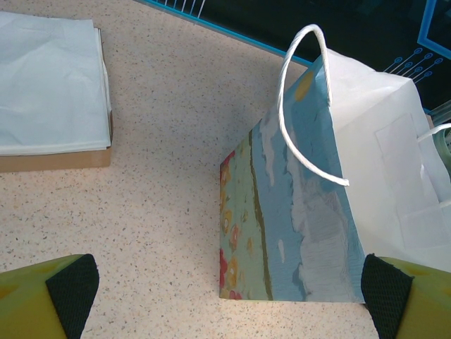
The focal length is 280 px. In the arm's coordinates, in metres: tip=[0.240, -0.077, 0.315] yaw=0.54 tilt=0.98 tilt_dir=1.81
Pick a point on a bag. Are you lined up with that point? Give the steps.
Bag: at (301, 226)
Spot straight below the gripper: (132, 291)
Error right in the picture: about 0.108 m
Error up in the picture: about 0.048 m
Picture right, in the arm's axes = (cos(yaw), sin(yaw)) = (cos(0.54), sin(0.54)) = (0.858, 0.514)
Picture up, in the arm's axes = (-sin(yaw), cos(yaw)) = (-0.514, 0.858)
Move = error right * picture right + error up * picture up = 0.108 * (0.858, 0.514) + 0.048 * (-0.514, 0.858) = (0.068, 0.097) m
Target = tip + move = (0.240, -0.077) + (0.068, 0.097) = (0.308, 0.020) m
Length of the move = sqrt(0.068^2 + 0.097^2) = 0.118 m
Lined up (within 0.02 m)? 0.118 >= 0.02, so no
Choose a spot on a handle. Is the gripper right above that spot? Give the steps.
Handle: at (309, 28)
Spot straight below the gripper: (132, 291)
Error right in the picture: about 0.036 m
Error up in the picture: about 0.117 m
Picture right, in the arm's axes = (cos(yaw), sin(yaw)) = (cos(0.54), sin(0.54)) = (0.858, 0.514)
Picture up, in the arm's axes = (-sin(yaw), cos(yaw)) = (-0.514, 0.858)
Move = error right * picture right + error up * picture up = 0.036 * (0.858, 0.514) + 0.117 * (-0.514, 0.858) = (-0.029, 0.119) m
Target = tip + move = (0.240, -0.077) + (-0.029, 0.119) = (0.211, 0.042) m
Length of the move = sqrt((-0.029)^2 + 0.119^2) = 0.122 m
Lined up (within 0.02 m)? 0.122 >= 0.02, so no
